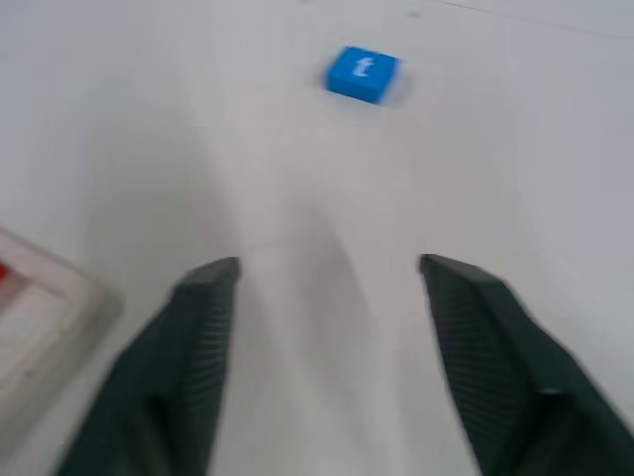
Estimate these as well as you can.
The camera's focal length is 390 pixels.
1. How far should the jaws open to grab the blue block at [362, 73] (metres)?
0.031 m
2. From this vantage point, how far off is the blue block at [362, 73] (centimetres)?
19.8 cm
